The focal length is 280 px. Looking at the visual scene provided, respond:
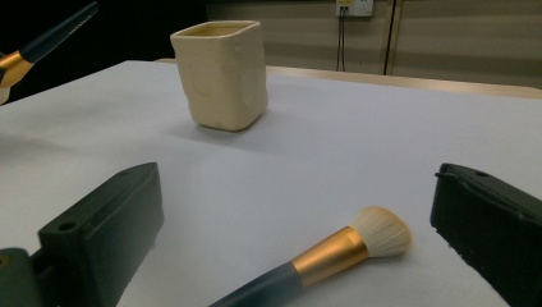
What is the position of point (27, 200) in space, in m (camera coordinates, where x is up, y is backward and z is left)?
(-0.044, -0.258, 0.227)

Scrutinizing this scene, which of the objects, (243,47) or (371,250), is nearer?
(371,250)

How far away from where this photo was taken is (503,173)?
23.1 cm

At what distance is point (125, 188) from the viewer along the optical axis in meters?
0.07

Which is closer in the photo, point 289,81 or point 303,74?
point 289,81

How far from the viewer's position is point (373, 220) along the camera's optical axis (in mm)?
177

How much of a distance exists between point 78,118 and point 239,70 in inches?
10.93

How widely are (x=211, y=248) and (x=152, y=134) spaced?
0.20m

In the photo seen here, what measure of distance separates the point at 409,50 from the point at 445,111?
1209 mm

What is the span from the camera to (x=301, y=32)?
151.1 centimetres

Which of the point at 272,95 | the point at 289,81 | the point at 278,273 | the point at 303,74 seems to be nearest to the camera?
the point at 278,273

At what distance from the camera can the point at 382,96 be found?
37.8cm

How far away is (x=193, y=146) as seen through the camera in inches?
12.28

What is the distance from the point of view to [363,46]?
141.8cm

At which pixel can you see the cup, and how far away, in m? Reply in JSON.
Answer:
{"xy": [221, 73], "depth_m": 0.283}

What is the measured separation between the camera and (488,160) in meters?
0.25

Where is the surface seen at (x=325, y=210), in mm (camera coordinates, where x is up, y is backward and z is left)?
(-45, -216, -43)

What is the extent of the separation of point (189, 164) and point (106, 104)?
0.26 meters
